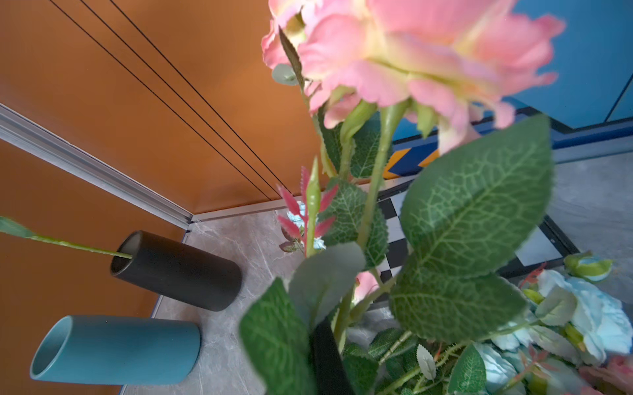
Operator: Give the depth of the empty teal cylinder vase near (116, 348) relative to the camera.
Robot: About 33.2 cm.
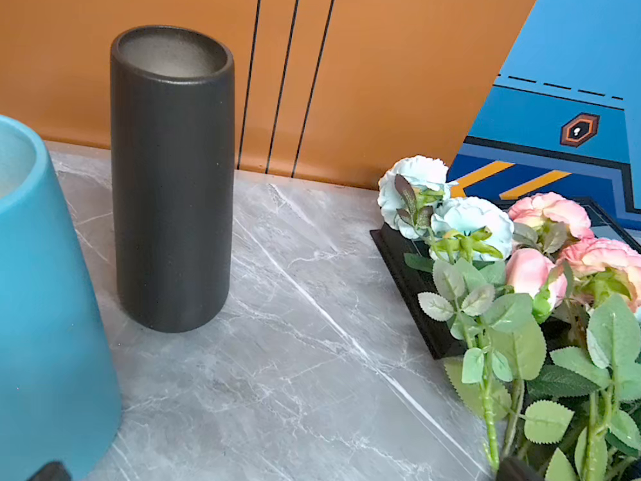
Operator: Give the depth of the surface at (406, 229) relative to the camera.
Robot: About 43.1 cm.
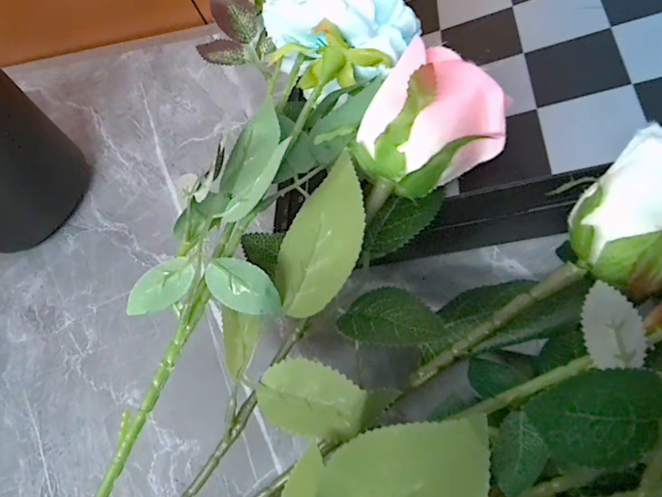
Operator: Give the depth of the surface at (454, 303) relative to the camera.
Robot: About 28.7 cm.
